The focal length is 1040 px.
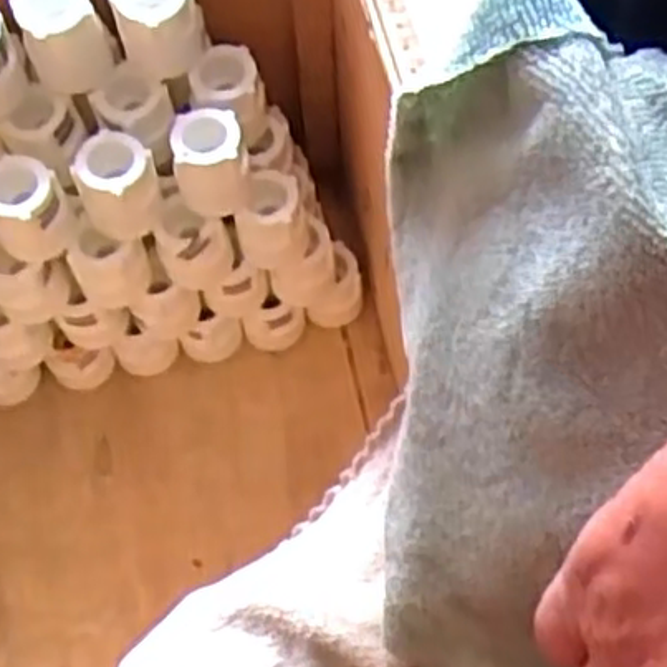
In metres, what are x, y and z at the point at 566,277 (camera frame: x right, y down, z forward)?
(0.054, -0.013, 0.242)

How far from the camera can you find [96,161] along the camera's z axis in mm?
554

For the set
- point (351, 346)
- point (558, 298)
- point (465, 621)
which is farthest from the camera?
point (351, 346)

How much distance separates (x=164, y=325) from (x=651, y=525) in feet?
1.59

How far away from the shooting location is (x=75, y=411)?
690mm

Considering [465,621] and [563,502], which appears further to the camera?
[465,621]

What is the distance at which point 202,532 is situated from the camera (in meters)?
0.64

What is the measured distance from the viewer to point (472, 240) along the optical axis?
27.6 centimetres

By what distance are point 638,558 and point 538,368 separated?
0.228 ft

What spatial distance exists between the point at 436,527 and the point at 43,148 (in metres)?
0.35

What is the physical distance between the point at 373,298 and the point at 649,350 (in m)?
0.47

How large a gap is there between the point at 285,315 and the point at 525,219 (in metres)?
0.42

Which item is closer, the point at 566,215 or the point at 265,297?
the point at 566,215

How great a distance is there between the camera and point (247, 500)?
25.54 inches

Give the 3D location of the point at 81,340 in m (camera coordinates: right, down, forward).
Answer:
(-0.156, 0.004, 0.647)

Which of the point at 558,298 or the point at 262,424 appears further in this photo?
the point at 262,424

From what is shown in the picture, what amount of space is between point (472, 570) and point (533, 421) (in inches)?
2.09

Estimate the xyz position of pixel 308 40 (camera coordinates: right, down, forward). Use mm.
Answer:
(-15, -180, 633)

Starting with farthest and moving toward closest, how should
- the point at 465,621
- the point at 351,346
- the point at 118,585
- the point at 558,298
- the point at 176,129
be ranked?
1. the point at 351,346
2. the point at 118,585
3. the point at 176,129
4. the point at 465,621
5. the point at 558,298

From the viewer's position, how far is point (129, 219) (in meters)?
0.57

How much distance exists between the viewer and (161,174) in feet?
1.94

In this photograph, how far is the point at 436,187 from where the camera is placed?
312 millimetres

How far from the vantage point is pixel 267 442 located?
2.190 ft
